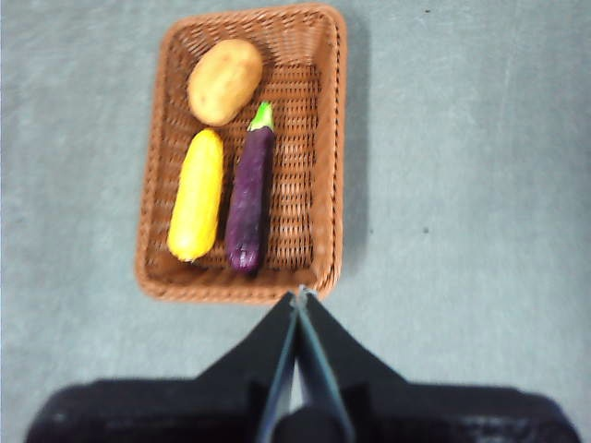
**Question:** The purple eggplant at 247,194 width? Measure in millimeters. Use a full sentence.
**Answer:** The purple eggplant at 247,194 measures 34 mm across.

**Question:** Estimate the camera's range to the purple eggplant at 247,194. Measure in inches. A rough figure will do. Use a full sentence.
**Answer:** The purple eggplant at 247,194 sits 15 in from the camera.

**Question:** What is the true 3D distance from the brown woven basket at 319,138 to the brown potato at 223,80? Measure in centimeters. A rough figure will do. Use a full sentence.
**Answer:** A straight line from the brown woven basket at 319,138 to the brown potato at 223,80 would be 11 cm long.

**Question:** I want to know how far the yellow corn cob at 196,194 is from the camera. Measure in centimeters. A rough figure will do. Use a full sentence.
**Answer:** The yellow corn cob at 196,194 is at a depth of 40 cm.

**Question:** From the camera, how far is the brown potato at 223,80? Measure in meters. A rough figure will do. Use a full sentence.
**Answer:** In camera coordinates, the brown potato at 223,80 has a depth of 0.40 m.

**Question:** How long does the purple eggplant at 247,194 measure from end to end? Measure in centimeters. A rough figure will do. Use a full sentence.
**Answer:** End to end, the purple eggplant at 247,194 spans about 17 cm.

